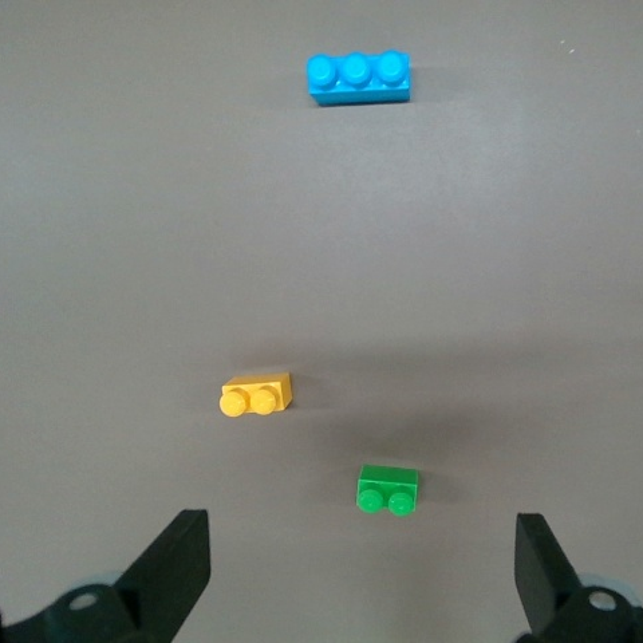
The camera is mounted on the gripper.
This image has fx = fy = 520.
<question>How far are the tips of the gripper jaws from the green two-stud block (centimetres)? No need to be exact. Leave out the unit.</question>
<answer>39</answer>
